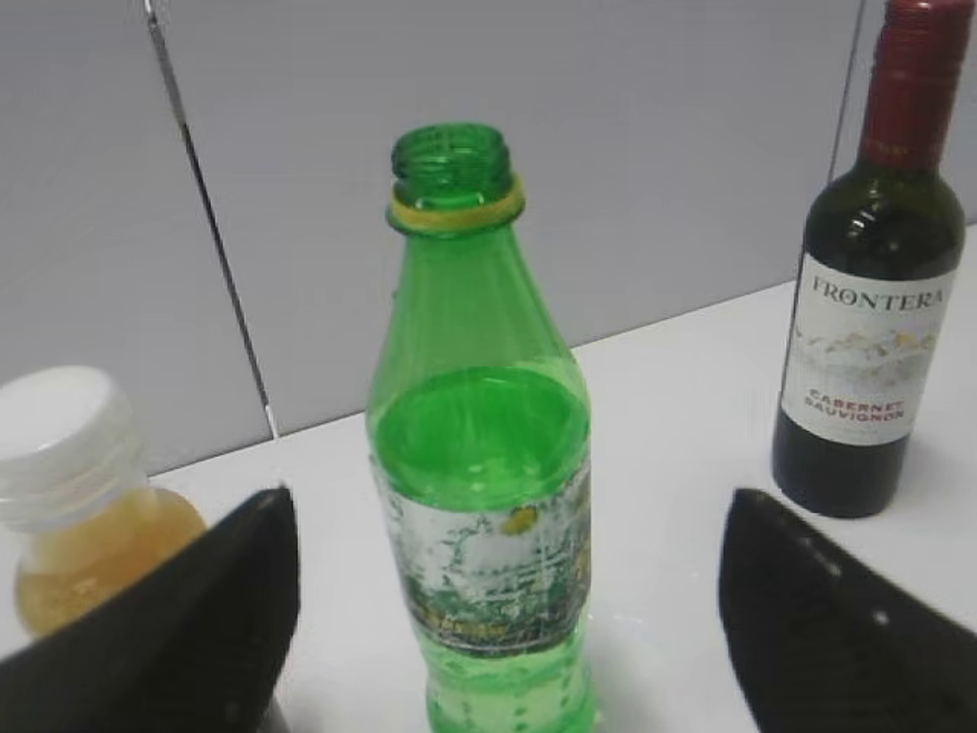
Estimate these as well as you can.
How far off is the white cap at (69, 435) from the hand's fingertips? 0.124 m
